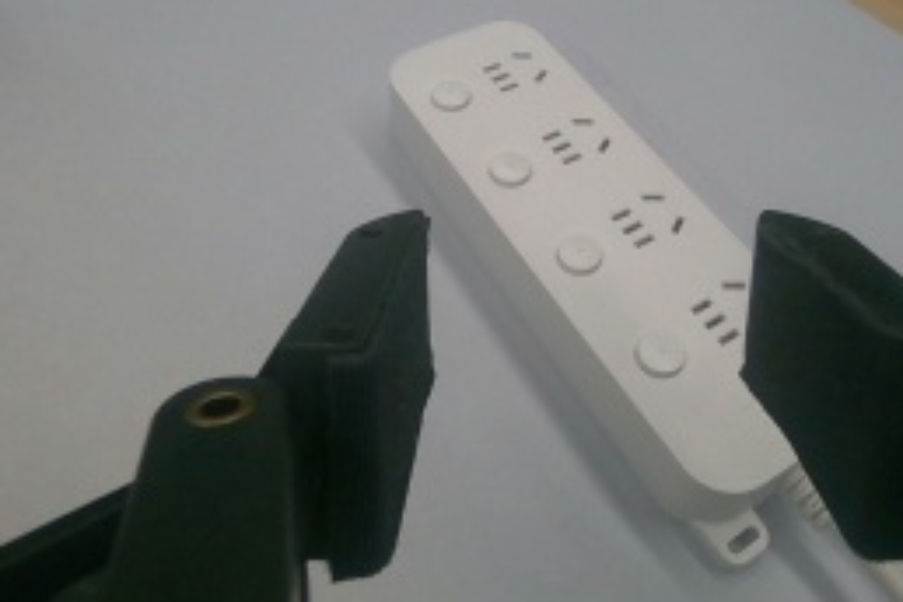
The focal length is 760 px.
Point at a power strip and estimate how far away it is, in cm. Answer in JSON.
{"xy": [614, 257], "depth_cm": 24.5}
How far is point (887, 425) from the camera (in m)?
0.073
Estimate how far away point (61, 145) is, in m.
0.299
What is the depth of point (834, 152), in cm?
32.3
